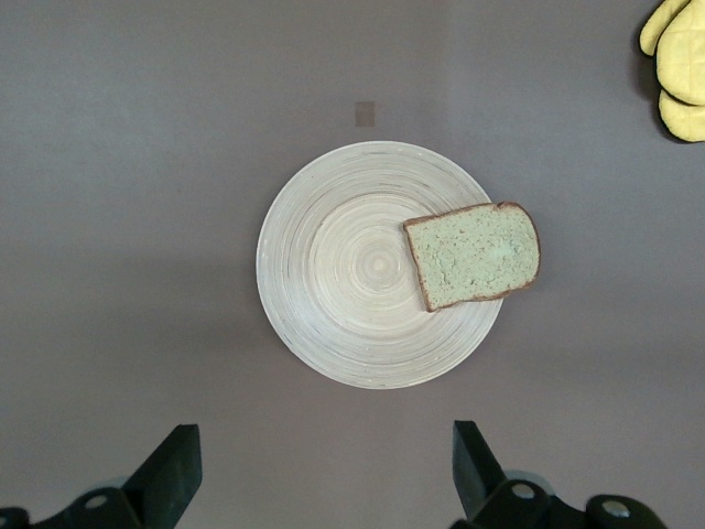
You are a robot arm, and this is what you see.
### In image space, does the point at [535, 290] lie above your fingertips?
yes

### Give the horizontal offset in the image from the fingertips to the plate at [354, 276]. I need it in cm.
0.7 to the right

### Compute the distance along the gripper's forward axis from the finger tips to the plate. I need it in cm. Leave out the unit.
38.3

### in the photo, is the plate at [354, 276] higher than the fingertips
yes

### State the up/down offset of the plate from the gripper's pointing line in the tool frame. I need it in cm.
2.0 up

